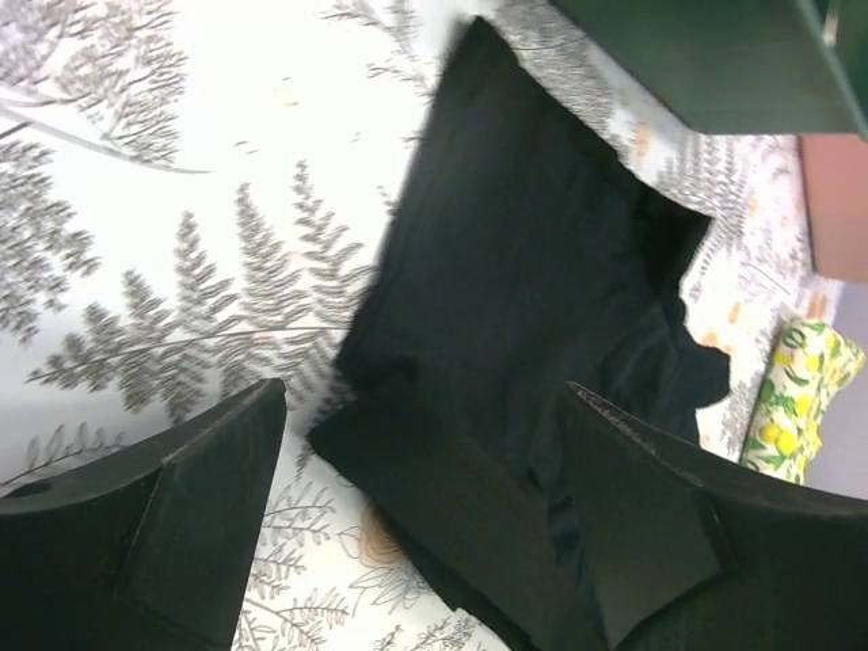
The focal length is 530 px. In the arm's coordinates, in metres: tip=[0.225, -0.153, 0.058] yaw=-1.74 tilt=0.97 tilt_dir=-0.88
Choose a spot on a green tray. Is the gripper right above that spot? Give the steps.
Green tray: pixel (737, 67)
Spot straight below the gripper: (339, 367)
Offset right in the picture ≈ 0.161 m
Offset up in the picture ≈ 0.112 m
Picture right, in the arm's axes = (cos(yaw), sin(yaw)) = (cos(-1.74), sin(-1.74)) = (-0.168, -0.986)
Picture up, in the arm's axes = (-sin(yaw), cos(yaw)) = (0.986, -0.168)
Move = offset right × picture right + offset up × picture up = 0.161 × (-0.168, -0.986) + 0.112 × (0.986, -0.168) = (0.083, -0.178) m
Target = tip + move = (0.225, -0.153) + (0.083, -0.178) = (0.308, -0.331) m
Length of the move = √(0.083² + (-0.178)²) = 0.196 m
Lined up (within 0.02 m)? 0.196 ≥ 0.02, so no
